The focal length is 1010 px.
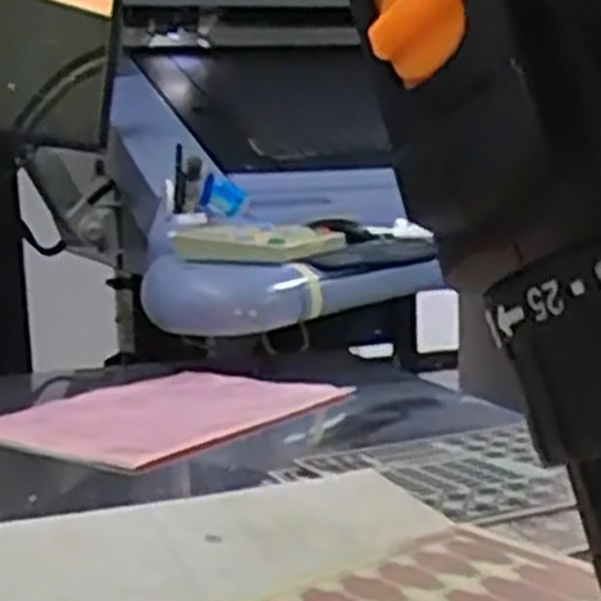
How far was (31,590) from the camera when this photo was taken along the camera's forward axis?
313 millimetres

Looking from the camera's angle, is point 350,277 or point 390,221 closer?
point 350,277

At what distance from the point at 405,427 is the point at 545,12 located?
1.14m

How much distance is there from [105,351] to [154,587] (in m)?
2.20

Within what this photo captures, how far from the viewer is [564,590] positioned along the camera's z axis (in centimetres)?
30.3

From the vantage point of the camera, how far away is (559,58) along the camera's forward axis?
131 mm

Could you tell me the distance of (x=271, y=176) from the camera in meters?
1.52

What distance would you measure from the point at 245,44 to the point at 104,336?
836 millimetres

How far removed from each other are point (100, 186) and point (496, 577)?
153.9 cm

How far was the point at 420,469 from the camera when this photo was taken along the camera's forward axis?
0.62 meters

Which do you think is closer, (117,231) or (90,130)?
(90,130)

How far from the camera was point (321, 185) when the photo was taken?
1512mm

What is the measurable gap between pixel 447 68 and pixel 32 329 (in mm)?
2241

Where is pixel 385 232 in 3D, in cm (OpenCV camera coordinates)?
(11.8, -9.6, 143.4)

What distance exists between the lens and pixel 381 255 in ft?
4.10

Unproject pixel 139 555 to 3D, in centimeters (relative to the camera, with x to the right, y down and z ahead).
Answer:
(-5.6, 8.8, 34.4)

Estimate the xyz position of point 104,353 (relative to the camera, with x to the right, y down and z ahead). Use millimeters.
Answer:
(-487, 131, 2468)

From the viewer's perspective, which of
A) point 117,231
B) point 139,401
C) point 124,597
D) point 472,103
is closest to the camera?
point 472,103

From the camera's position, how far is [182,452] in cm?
74.7

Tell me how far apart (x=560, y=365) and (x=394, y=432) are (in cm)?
111.4

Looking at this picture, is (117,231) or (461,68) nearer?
(461,68)

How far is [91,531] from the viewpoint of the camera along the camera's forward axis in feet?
1.21

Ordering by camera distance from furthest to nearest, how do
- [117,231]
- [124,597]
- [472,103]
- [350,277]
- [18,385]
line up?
[117,231] > [18,385] > [350,277] > [124,597] > [472,103]
